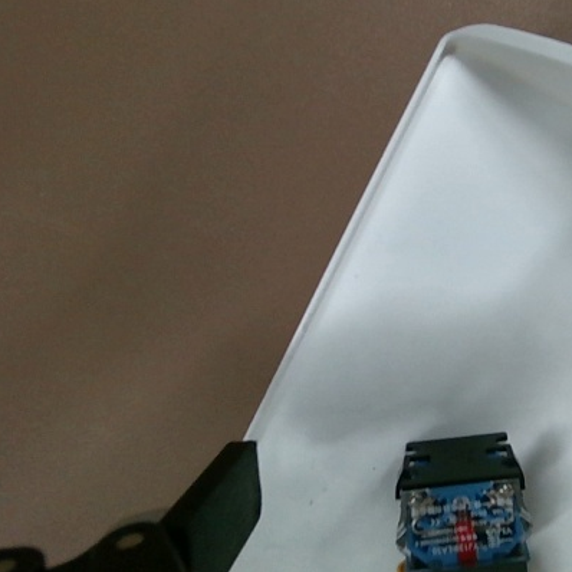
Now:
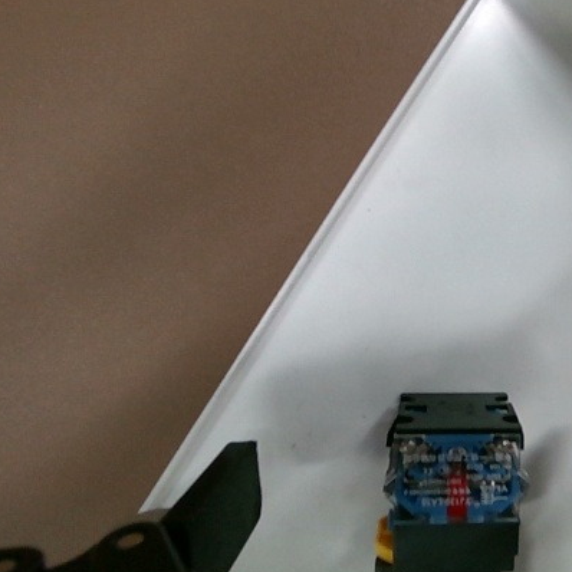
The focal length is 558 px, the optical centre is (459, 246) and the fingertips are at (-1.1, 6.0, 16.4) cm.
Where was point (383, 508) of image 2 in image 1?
[397, 560]
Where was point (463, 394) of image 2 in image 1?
[464, 438]
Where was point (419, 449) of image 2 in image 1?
[425, 502]
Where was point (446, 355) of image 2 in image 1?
[444, 402]
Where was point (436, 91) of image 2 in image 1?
[408, 154]
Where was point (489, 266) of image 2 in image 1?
[474, 314]
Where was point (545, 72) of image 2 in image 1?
[503, 123]
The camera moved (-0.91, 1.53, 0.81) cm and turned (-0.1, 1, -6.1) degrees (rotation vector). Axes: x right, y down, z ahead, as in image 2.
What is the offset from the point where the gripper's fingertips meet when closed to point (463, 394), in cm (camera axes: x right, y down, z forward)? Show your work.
In image 1: (464, 438)
Lens distortion: small
With the camera's turn undone = (464, 438) rotated by (0.1, -1, 6.1) degrees = (434, 436)
Shift in y = 436 - 394 = 42 px
Pixels from centre = 436 - 246 = 190 px
Depth = (focal length * move down - pixels from centre * move ahead) / shift = (558 * 1.53 - 190 * 0.81) / 42 = (853.74 - 153.9) / 42 = 699.84 / 42 = 16.7 cm
Right of the camera = (x - centre x) * depth / focal length = (463 - 459) * 16.7 / 558 = 0.1 cm
Down from the camera = (y - centre y) * depth / focal length = (394 - 246) * 16.7 / 558 = 4.4 cm
From the fingertips = (right, down, depth) - fingertips = (0.1, 4.4, 16.7) - (-1.1, 6.0, 16.4) = (1.2, -1.6, 0.3) cm
Between the fingers? maybe
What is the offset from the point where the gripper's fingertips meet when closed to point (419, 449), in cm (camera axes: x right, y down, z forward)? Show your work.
In image 1: (425, 502)
Lens distortion: small
With the camera's turn undone = (425, 502) rotated by (0.1, -1, 6.1) degrees = (388, 496)
Shift in y = 496 - 449 = 47 px
Pixels from centre = 496 - 246 = 250 px
Depth = (focal length * move down - pixels from centre * move ahead) / shift = (558 * 1.53 - 250 * 0.81) / 47 = (853.74 - 202.5) / 47 = 651.24 / 47 = 13.9 cm
Right of the camera = (x - centre x) * depth / focal length = (419 - 459) * 13.9 / 558 = -1.0 cm
Down from the camera = (y - centre y) * depth / focal length = (449 - 246) * 13.9 / 558 = 5.1 cm
From the fingertips = (right, down, depth) - fingertips = (-1.0, 5.1, 13.9) - (-1.1, 6.0, 16.4) = (0.1, -0.9, -2.5) cm
Between the fingers? maybe
